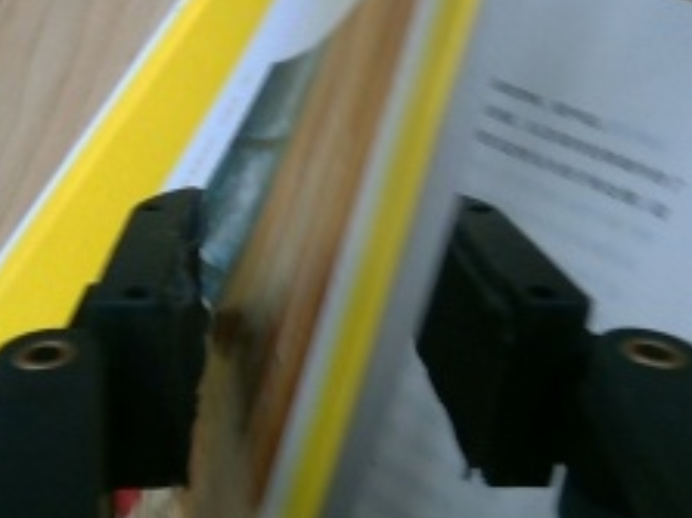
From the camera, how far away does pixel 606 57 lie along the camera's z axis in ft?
0.558

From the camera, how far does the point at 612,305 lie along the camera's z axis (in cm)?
15.0

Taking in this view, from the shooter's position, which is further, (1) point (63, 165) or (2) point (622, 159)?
(1) point (63, 165)

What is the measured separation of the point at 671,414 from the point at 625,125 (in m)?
0.110

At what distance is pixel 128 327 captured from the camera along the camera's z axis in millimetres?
77

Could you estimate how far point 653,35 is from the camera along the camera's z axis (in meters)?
0.170

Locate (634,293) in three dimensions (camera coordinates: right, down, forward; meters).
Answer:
(0.060, 0.007, 0.150)

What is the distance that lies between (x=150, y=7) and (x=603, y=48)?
0.129 meters

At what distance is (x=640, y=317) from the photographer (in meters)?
0.148

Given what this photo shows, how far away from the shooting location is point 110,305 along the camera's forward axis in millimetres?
76

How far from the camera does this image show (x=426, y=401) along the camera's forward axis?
149 millimetres

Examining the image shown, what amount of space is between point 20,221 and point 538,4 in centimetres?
15.2

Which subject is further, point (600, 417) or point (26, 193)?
point (26, 193)

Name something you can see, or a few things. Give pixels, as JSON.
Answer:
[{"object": "sheaf", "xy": [308, 138]}]

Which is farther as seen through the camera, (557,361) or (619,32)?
(619,32)

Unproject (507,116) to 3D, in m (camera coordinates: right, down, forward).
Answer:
(0.038, -0.035, 0.169)

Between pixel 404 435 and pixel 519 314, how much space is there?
77 mm

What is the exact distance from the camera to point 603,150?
162 mm
